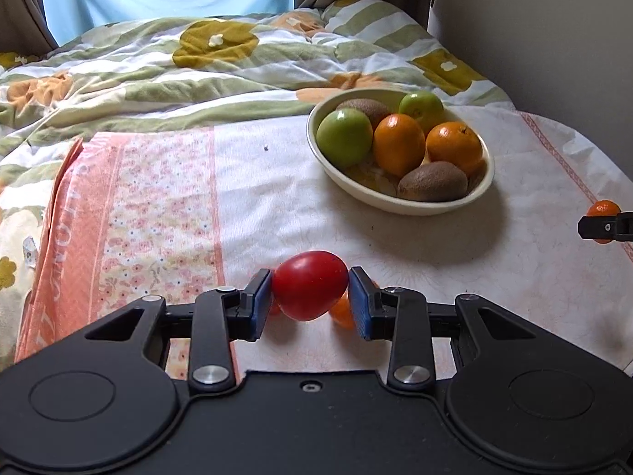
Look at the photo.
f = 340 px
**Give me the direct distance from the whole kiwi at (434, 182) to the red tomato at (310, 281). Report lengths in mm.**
188

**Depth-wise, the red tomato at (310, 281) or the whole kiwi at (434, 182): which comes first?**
red tomato

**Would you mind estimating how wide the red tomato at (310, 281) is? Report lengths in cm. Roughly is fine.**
3

